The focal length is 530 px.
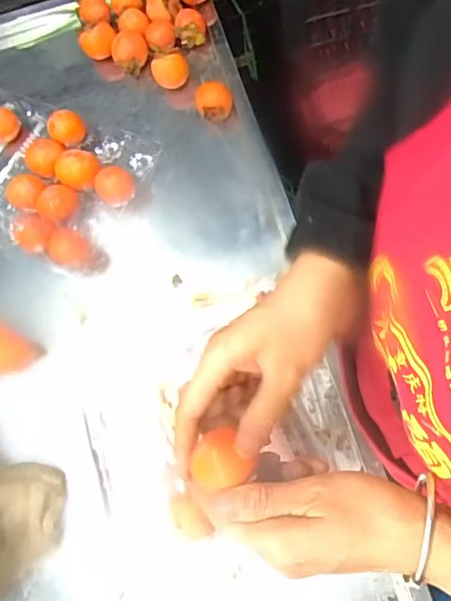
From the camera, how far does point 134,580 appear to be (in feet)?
1.845

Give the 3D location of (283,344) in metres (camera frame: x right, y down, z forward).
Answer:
(0.042, 0.027, 0.356)

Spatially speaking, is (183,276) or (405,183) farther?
(183,276)

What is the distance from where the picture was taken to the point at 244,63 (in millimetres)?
921

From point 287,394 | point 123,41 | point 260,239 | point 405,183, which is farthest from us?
point 123,41

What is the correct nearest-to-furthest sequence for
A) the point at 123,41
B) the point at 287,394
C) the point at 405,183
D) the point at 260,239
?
1. the point at 405,183
2. the point at 287,394
3. the point at 260,239
4. the point at 123,41

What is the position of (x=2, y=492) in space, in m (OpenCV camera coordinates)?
(-0.211, 0.185, 0.583)

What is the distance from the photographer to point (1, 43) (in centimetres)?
76.6

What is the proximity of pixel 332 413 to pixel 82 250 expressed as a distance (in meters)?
0.324

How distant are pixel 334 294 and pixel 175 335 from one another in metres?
0.309

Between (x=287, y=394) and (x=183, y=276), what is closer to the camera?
(x=287, y=394)

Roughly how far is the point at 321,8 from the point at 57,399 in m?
0.657

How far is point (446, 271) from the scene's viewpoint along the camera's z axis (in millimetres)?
234

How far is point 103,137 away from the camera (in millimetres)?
674

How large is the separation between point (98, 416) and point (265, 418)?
29.4 cm

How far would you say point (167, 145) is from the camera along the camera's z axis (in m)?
0.662

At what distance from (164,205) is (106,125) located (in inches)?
5.23

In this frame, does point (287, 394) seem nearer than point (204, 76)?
Yes

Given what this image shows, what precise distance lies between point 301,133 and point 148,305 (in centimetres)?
53.8

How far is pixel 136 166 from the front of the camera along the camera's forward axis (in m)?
0.664

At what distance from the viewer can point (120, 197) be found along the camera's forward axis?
626 mm

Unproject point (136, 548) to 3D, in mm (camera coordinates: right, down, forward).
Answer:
(-81, 243, 570)

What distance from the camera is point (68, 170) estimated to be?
2.024 ft
